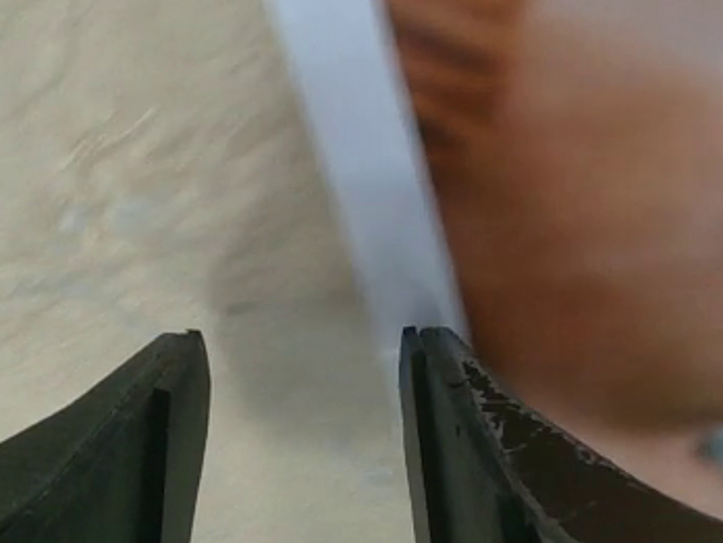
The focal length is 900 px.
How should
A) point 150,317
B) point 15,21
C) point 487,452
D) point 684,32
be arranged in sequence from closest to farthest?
point 487,452, point 684,32, point 15,21, point 150,317

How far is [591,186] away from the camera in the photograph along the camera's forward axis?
131 millimetres

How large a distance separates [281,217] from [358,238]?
0.043 feet

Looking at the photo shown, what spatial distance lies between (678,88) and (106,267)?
0.101 metres

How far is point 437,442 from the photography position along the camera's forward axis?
12.2 cm

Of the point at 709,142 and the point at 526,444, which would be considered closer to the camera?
the point at 526,444

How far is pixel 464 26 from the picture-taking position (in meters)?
0.124

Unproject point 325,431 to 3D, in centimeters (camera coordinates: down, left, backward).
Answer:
(2.9, 0.7, -16.9)

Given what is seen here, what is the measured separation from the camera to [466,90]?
0.129 meters

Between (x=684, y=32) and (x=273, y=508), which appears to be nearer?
(x=684, y=32)

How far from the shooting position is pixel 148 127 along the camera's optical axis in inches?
5.72

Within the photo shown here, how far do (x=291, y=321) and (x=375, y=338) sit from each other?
0.049 feet

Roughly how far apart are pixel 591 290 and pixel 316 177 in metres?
0.046

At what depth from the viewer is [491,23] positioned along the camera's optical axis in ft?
0.404

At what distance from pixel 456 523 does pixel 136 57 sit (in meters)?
0.086

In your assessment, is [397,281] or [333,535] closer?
[397,281]

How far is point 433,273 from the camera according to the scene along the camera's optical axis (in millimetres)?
146

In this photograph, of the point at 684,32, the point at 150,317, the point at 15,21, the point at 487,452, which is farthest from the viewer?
the point at 150,317

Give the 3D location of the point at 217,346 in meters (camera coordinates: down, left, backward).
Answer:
(0.013, 0.026, -0.165)

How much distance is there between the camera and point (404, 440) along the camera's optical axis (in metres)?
0.164

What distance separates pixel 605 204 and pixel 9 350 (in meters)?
0.119

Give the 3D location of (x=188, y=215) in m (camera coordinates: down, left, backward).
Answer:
(-0.010, 0.030, -0.152)

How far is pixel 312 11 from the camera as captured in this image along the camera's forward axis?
0.129m
